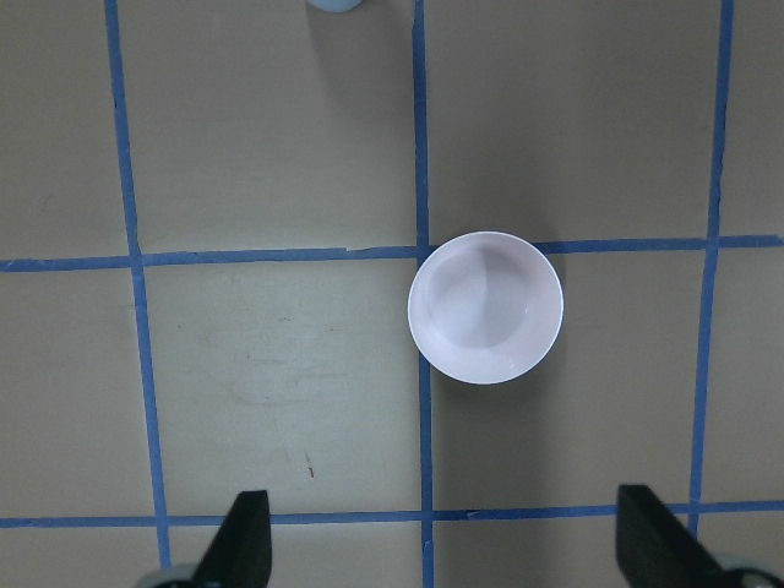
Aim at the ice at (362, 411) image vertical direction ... Ice not visible
